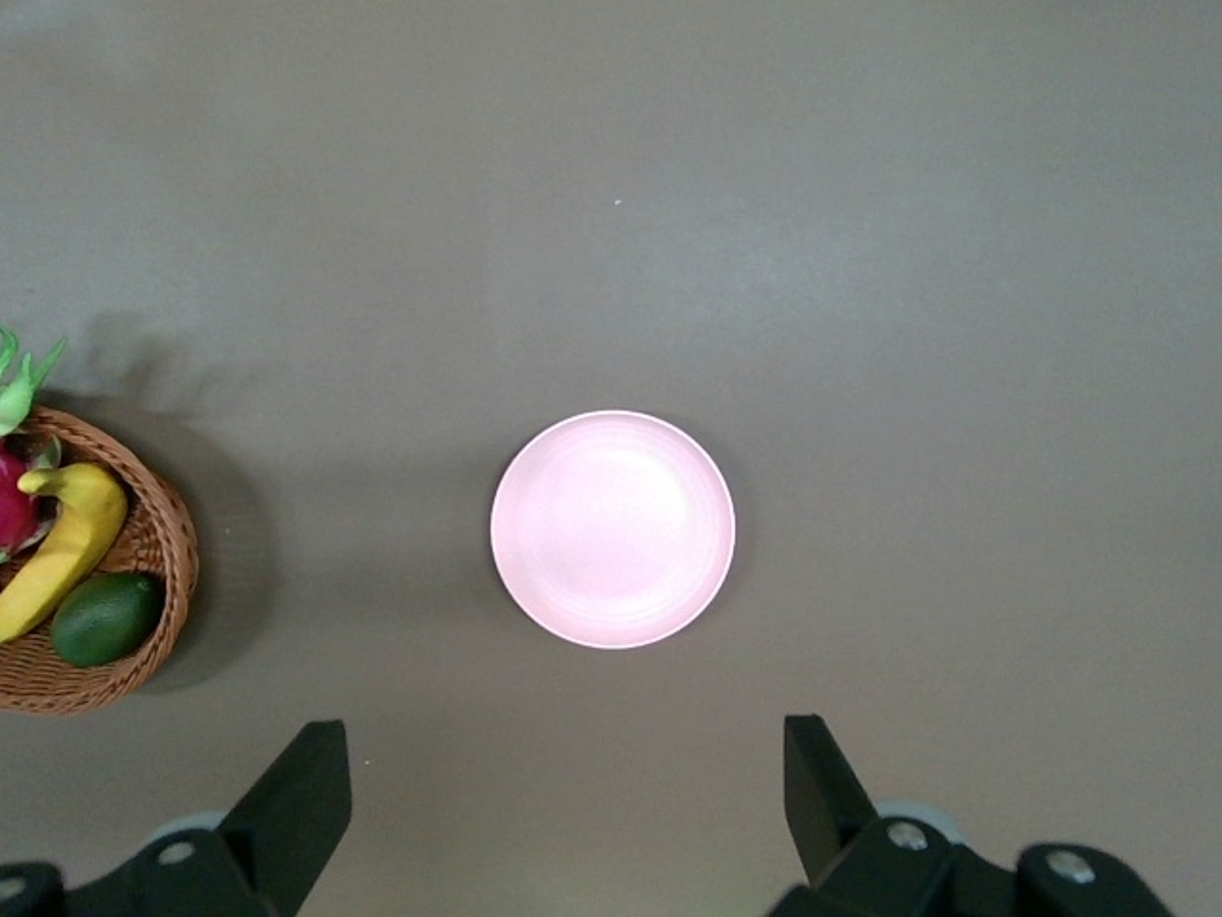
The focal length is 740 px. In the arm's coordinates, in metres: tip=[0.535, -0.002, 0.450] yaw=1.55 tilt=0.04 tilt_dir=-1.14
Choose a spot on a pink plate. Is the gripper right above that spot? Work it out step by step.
Pink plate: at (613, 532)
Where the gripper would land: (615, 463)
Gap right in the picture ≈ -0.002 m
Gap up in the picture ≈ -0.057 m
Picture right, in the arm's axes = (cos(yaw), sin(yaw)) = (cos(1.55), sin(1.55)) = (0.021, 1.000)
Picture up, in the arm's axes = (-sin(yaw), cos(yaw)) = (-1.000, 0.021)
Move = gap right × picture right + gap up × picture up = -0.002 × (0.021, 1.000) + (-0.057) × (-1.000, 0.021) = (0.057, -0.003) m
New position = tip + move = (0.535, -0.002) + (0.057, -0.003) = (0.592, -0.005) m
Length of the move = √(0.057² + (-0.003)²) = 0.057 m
Lined up (within 0.02 m)? 0.057 ≥ 0.02, so no
